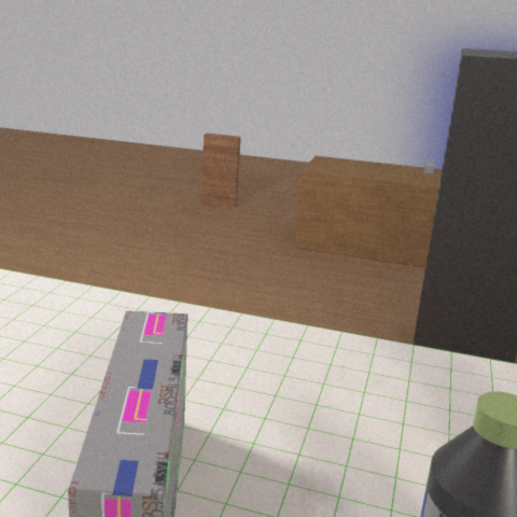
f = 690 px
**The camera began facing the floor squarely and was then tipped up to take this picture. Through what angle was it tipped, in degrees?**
68°

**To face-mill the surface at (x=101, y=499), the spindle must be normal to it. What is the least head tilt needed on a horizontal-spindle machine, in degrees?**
0°

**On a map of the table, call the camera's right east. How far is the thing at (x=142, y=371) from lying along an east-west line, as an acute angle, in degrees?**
88°

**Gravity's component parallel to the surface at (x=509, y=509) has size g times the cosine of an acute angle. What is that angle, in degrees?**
33°

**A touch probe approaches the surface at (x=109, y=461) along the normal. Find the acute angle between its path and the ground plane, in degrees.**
90°

